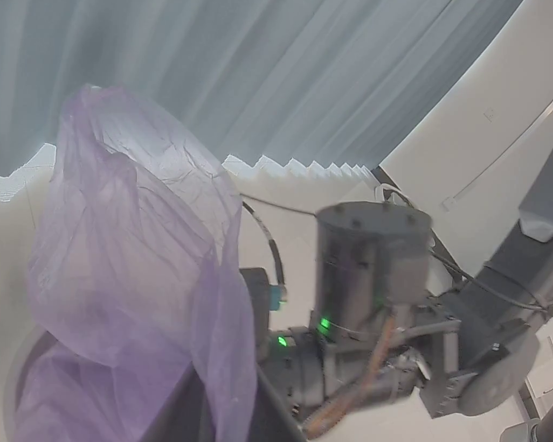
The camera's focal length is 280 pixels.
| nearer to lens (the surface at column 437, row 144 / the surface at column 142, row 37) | The surface at column 142, row 37 |
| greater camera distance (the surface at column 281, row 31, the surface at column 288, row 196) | The surface at column 288, row 196 |
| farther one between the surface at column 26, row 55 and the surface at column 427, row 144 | The surface at column 427, row 144 |
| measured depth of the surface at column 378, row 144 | 1.701 metres |
